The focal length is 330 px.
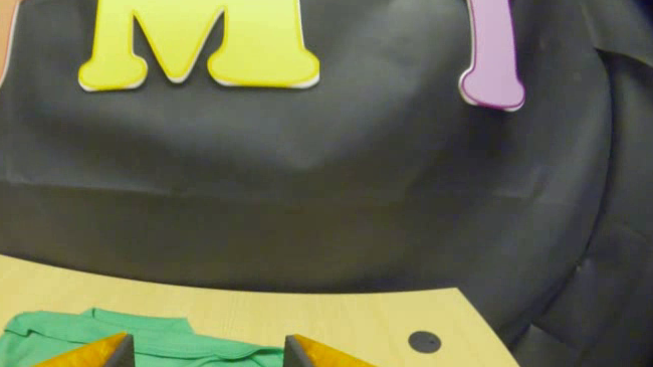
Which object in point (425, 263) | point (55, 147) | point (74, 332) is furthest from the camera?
point (425, 263)

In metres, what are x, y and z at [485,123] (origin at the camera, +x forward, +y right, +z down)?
(0.467, 0.266, -0.107)

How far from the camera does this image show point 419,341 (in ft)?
1.323

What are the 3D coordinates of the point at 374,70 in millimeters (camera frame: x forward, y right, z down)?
(421, 76, -172)

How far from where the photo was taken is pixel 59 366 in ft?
0.229

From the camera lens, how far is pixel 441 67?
430mm

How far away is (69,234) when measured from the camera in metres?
0.398

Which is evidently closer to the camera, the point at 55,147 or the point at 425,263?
the point at 55,147

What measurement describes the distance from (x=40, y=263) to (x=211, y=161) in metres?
0.415

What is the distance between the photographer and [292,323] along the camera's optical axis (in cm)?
41.9

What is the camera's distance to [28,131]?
0.339 meters

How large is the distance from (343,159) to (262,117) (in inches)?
4.96

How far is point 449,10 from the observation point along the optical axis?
0.412 meters

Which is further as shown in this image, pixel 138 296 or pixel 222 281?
pixel 222 281

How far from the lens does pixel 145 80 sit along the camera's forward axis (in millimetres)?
374

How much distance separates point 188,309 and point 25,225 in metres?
0.348

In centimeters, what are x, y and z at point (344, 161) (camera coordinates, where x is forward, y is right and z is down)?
(44.5, 2.5, -3.4)

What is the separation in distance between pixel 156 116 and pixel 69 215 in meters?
0.240

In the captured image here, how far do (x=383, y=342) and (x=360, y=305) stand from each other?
9.7cm

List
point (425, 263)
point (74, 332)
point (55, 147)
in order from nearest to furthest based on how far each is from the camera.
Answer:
point (74, 332)
point (55, 147)
point (425, 263)

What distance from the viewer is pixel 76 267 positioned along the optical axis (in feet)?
1.380

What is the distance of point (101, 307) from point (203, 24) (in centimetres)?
49.3

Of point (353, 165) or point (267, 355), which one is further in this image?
point (353, 165)
